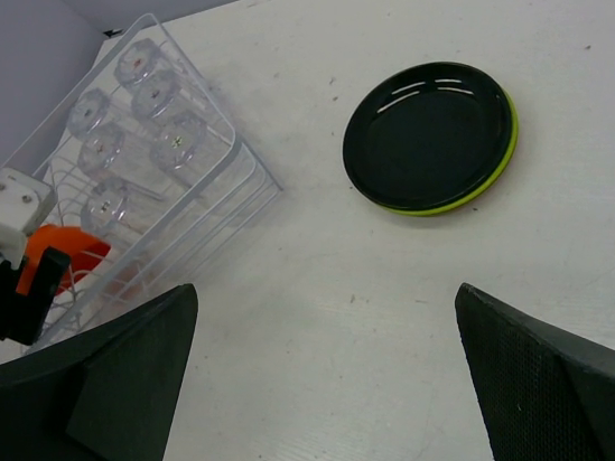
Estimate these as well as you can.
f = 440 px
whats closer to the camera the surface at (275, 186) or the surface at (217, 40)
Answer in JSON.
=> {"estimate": "surface at (275, 186)"}
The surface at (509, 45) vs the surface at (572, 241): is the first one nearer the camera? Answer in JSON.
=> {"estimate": false}
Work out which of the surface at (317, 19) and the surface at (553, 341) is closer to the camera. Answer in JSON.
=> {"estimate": "surface at (553, 341)"}
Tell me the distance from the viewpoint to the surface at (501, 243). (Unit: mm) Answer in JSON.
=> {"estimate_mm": 342}
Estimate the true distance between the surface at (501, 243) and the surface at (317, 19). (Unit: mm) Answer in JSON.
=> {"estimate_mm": 379}
